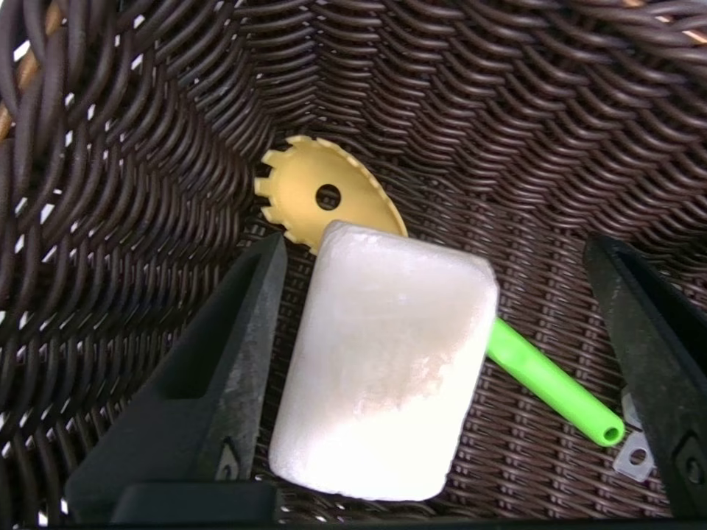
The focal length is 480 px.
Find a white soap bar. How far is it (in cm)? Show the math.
Pixel: (401, 306)
Edge pixels: (353, 496), (417, 240)
Span in the image = √((417 − 353)² + (496 − 240)²) = 264 px
Real span ≈ 8.4 cm
Depth = focal length × real span / span in the image = 480 × 8.4 / 264 = 15.3 cm
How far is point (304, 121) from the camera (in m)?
0.19
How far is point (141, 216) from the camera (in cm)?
13.1
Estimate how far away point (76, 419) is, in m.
0.13
